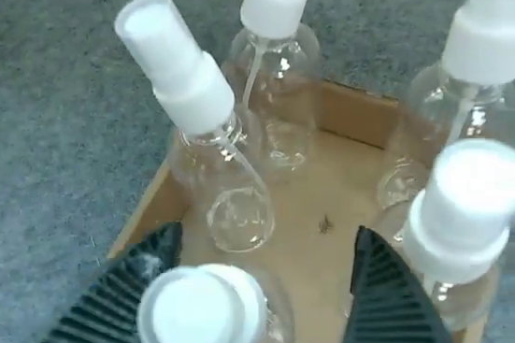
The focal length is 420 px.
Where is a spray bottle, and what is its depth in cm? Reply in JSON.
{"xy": [270, 68], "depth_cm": 17.5}
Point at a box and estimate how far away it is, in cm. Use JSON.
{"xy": [310, 256], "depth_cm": 22.1}
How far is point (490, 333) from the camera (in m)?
0.19
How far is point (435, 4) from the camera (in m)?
0.29
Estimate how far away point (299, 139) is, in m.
0.23
